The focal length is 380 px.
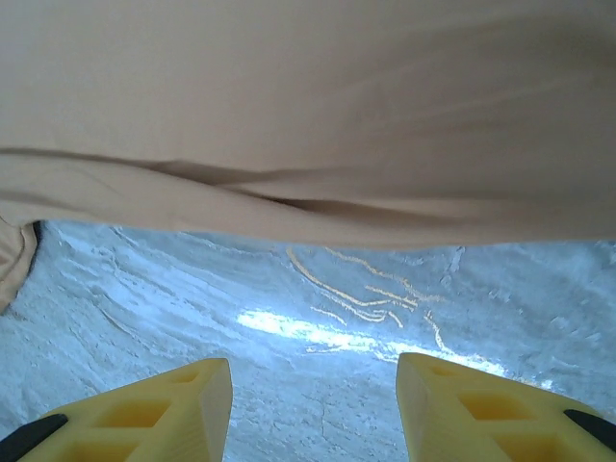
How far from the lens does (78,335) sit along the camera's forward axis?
0.24 m

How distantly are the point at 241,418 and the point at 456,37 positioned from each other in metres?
0.20

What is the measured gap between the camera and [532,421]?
2.37 inches

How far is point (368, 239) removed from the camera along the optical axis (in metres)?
0.16

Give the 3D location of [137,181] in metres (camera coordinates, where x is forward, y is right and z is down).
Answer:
(0.197, -0.091, -0.026)

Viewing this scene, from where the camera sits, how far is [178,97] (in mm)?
179

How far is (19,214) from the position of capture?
22.8 centimetres

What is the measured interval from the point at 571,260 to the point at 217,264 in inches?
5.94

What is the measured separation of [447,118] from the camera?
0.456 feet

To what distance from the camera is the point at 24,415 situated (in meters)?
0.28

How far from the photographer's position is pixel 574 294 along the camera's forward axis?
0.442ft

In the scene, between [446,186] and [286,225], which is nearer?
[446,186]

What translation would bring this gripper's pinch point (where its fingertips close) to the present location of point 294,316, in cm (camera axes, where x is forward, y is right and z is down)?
(8.5, -0.8, 0.5)

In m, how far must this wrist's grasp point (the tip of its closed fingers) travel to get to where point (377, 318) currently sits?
0.08

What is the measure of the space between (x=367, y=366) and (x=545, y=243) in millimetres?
89

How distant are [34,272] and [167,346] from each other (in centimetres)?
11.2

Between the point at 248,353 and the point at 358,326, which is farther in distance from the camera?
the point at 248,353

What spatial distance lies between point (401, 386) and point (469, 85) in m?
0.11

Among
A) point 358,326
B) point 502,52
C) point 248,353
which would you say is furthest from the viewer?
point 248,353

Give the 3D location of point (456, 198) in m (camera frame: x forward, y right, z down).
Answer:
(0.143, 0.056, -0.012)

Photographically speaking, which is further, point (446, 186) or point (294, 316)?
point (294, 316)

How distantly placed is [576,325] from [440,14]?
4.86 inches

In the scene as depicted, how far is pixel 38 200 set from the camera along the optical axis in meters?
0.23

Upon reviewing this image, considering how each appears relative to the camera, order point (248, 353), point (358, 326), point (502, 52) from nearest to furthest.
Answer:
point (502, 52), point (358, 326), point (248, 353)

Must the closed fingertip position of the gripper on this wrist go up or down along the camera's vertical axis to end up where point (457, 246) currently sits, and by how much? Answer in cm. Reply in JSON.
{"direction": "up", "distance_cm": 2.9}

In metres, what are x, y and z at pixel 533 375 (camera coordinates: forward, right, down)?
(0.145, 0.087, 0.056)

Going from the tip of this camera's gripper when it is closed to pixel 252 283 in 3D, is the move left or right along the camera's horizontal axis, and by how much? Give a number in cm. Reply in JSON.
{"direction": "left", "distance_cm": 2.9}
